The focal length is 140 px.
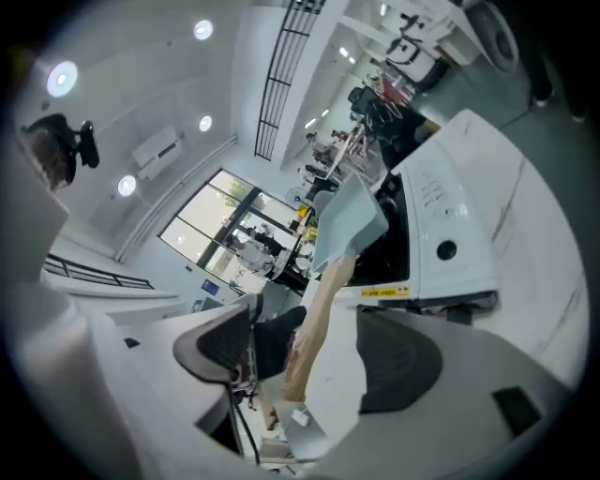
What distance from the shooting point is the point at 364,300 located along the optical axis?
293 mm

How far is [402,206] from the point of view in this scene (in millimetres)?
286

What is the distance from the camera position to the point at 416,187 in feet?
0.841

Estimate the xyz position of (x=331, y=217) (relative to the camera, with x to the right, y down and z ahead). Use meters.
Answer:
(0.130, -0.099, 0.586)

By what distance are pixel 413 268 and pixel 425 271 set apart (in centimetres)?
2.5

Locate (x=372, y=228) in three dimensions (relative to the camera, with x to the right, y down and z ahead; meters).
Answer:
(0.143, -0.024, 0.264)

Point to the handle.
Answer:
(314, 322)

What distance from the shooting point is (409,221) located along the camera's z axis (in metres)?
0.248

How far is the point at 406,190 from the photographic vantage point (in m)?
0.287

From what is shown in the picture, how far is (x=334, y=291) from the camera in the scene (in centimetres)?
21.5

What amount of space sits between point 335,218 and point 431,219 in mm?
405

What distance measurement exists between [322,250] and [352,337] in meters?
0.284

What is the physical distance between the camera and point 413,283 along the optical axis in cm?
19.1

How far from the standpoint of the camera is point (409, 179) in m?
0.292
